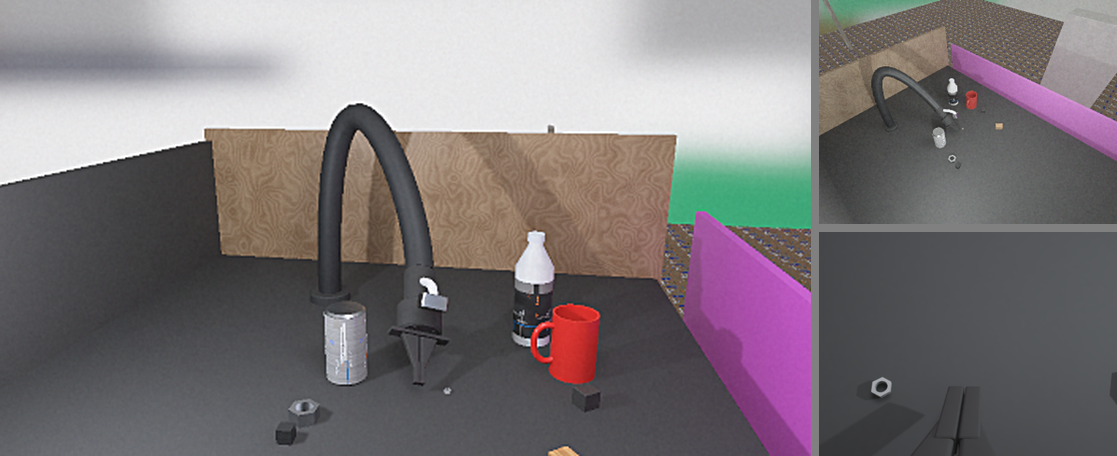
The distance separating the nut at (878, 383) and point (1039, 308) is roughly 5.8 in.
Looking at point (873, 355) and point (1054, 252), what sits nearer the lens is point (873, 355).
Checking point (1106, 391) against the nut at (878, 383), the one with less depth is the nut at (878, 383).
For point (1039, 308) versus point (1025, 239), closer to the camera is point (1039, 308).
The distance between the lens and point (884, 243) is 6.5 in.
